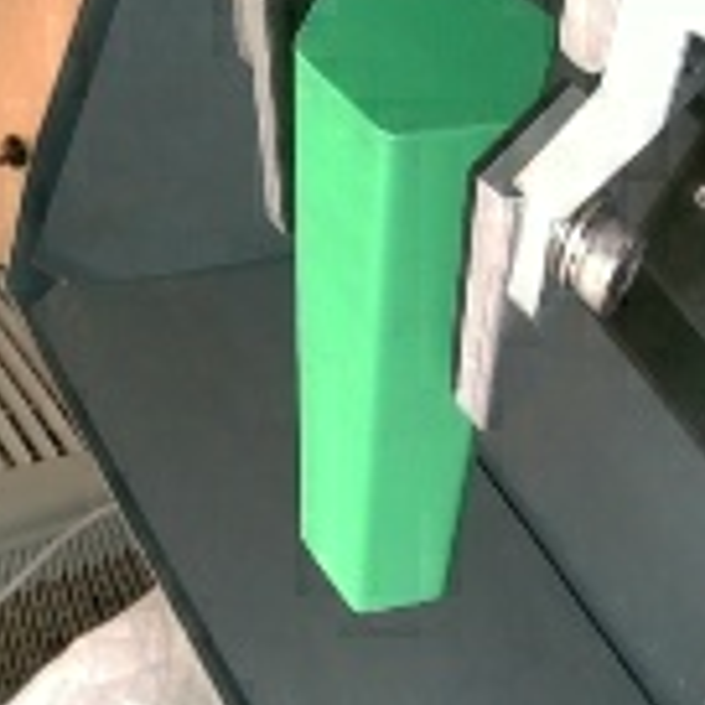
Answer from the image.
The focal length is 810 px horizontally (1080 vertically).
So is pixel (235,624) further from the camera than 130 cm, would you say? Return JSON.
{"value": false}
